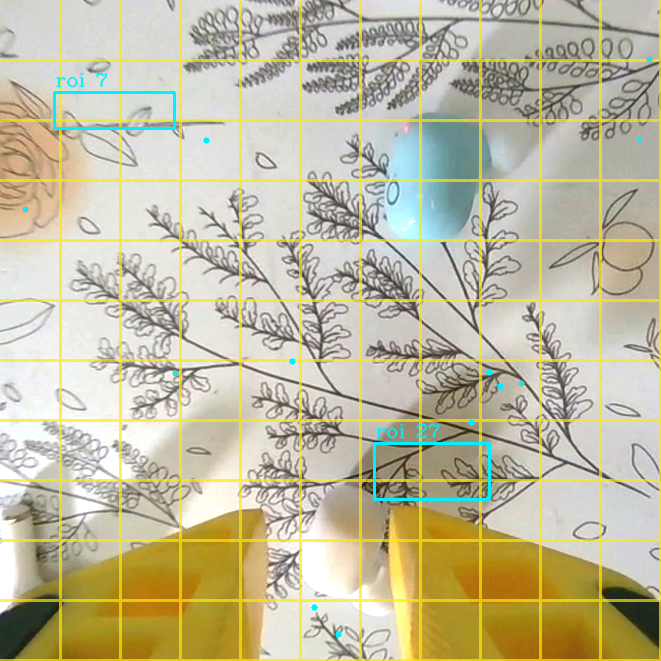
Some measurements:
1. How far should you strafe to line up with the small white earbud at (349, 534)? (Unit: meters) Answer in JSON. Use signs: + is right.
{"right_m": 0.004}
